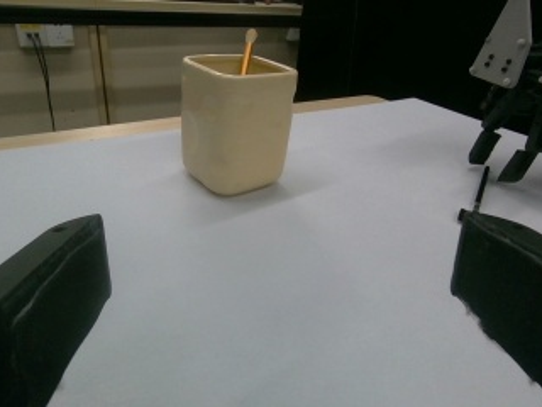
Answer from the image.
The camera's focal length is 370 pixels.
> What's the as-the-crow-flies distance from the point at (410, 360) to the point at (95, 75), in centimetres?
146.8 centimetres
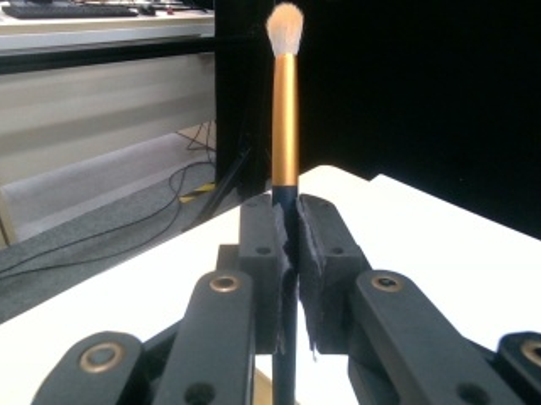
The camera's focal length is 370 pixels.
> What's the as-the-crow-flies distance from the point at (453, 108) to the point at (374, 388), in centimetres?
103.9 centimetres
